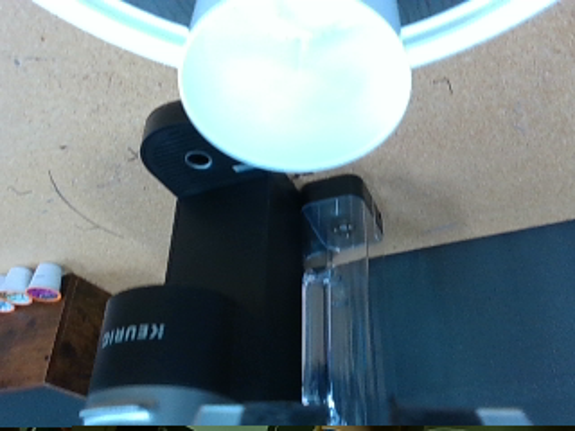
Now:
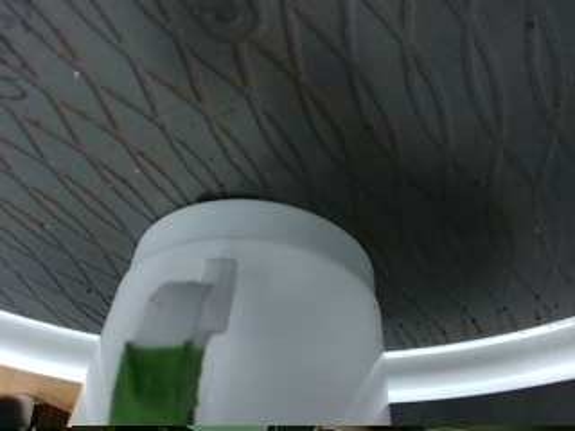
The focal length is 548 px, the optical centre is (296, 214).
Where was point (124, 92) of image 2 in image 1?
out of view
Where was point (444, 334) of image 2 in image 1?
[428, 10]
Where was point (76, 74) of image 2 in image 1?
out of view
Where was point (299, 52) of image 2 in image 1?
out of view
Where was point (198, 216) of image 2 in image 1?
out of view
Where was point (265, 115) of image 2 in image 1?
out of view
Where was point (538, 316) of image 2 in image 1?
out of view
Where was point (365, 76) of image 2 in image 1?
out of view
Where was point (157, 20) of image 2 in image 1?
out of view
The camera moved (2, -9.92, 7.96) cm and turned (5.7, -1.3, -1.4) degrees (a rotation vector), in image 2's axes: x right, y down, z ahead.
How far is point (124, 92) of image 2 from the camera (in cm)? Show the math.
Same point in image 1: out of view, so can't triangulate
Depth ≈ 10.4 cm
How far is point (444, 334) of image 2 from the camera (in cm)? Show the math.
Same point in image 1: (428, 10)
Lens distortion: small
With the camera's turn undone = (428, 10) rotated by (-5.7, 1.3, 1.4) degrees = (441, 72)
Shift in y = 72 - 334 = -262 px
Pixels from centre = 72 - 214 = -142 px
Depth = (focal length * move down - pixels from centre * move ahead) / shift = (548 * (-9.92) - (-142) * 7.96) / (-262) = (-5436.16 - (-1130.32)) / (-262) = -4305.84 / (-262) = 16.4 cm
